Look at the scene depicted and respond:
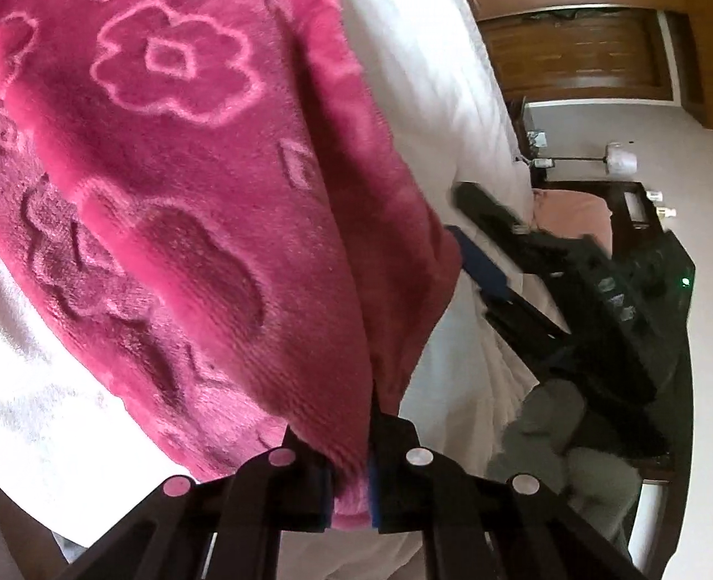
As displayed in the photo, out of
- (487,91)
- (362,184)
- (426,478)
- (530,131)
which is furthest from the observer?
(530,131)

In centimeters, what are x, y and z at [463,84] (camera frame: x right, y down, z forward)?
(16.0, -30.9, 43.2)

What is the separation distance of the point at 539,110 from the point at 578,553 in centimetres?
346.2

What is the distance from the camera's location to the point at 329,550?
0.246m

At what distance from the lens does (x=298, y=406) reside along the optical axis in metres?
0.085

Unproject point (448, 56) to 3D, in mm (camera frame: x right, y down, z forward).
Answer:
(132, -337, 400)

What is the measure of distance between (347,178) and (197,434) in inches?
6.26

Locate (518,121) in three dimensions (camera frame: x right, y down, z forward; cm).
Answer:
(88.3, -93.3, 157.3)

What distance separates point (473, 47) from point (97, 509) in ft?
2.500

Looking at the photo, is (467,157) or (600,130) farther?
(600,130)

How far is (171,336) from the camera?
0.158 meters

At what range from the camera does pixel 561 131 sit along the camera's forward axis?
2103mm

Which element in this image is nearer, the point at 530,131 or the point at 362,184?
the point at 362,184

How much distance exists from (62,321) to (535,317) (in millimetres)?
263

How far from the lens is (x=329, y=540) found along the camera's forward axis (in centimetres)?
24.3

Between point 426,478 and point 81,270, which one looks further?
point 81,270

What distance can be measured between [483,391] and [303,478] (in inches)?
13.60

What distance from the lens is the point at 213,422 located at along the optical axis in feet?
0.505

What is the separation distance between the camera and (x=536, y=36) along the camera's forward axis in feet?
7.449

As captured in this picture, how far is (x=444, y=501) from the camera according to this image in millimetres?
59

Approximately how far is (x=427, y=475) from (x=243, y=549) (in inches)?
1.69

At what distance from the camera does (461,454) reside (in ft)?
1.084

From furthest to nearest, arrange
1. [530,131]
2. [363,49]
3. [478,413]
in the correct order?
[530,131]
[478,413]
[363,49]
